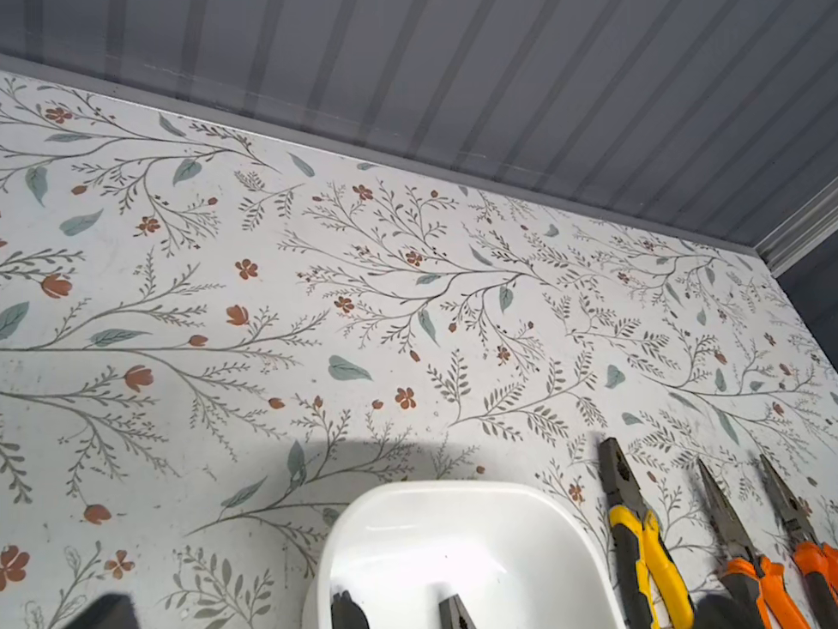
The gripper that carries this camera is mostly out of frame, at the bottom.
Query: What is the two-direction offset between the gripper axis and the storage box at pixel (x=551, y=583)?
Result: right by 8.2 centimetres and down by 20.4 centimetres
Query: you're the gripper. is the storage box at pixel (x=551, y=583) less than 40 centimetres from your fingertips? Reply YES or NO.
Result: YES
